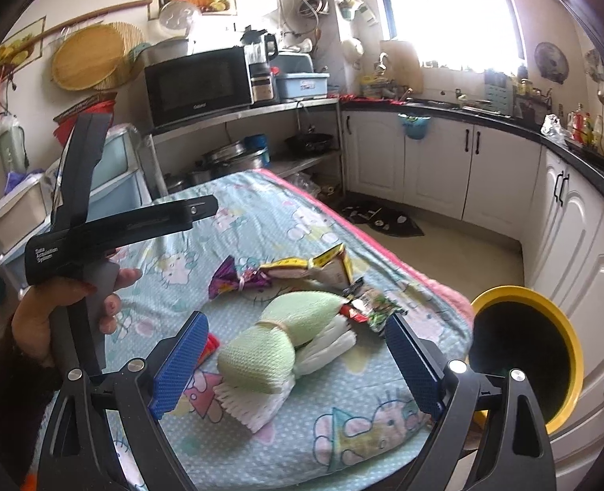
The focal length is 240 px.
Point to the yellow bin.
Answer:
(567, 347)

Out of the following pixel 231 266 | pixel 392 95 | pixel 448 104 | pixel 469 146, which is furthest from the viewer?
pixel 392 95

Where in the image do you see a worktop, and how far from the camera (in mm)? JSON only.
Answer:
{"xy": [338, 433], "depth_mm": 157}

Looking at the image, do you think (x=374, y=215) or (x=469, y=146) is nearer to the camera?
(x=469, y=146)

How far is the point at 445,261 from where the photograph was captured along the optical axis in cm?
112.7

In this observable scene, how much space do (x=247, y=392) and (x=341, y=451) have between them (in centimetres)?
9.7

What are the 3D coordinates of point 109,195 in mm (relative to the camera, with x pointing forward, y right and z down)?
(656, -691, -185)

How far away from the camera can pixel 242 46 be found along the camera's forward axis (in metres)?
0.67

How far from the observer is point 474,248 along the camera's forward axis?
1.16 metres

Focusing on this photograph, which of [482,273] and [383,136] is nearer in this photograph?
[482,273]

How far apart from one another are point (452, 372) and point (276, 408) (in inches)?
6.43

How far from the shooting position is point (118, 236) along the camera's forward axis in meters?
0.12

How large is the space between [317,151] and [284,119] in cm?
39.7

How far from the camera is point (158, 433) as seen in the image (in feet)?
0.14

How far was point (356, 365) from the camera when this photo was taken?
0.21 metres

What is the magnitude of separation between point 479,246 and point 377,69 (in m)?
1.30

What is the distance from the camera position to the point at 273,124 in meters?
1.51

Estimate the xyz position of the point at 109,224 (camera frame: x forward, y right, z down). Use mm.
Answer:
(114, -118, -13)

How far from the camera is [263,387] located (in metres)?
0.16
